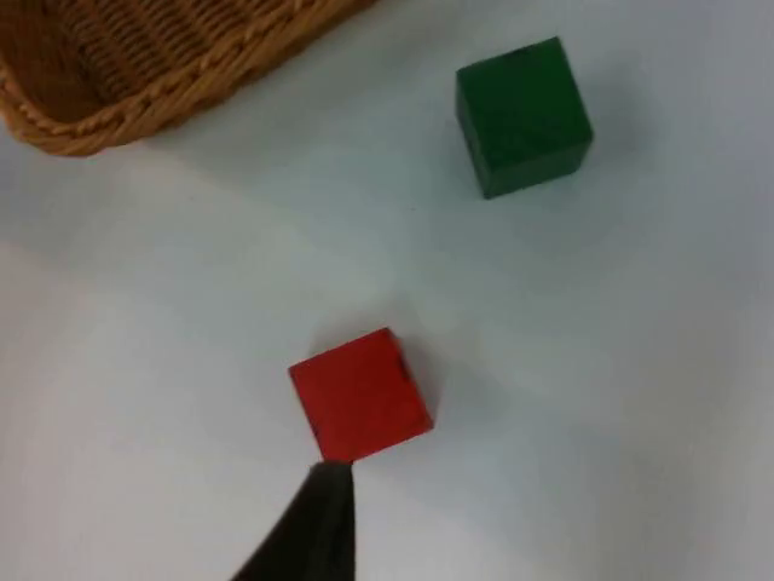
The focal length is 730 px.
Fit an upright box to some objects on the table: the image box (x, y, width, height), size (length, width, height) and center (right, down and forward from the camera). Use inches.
- green cube: [457, 38, 137, 161]; [2.0, 2.0, 2.0]; [2.4, -3.0, 13.8] in

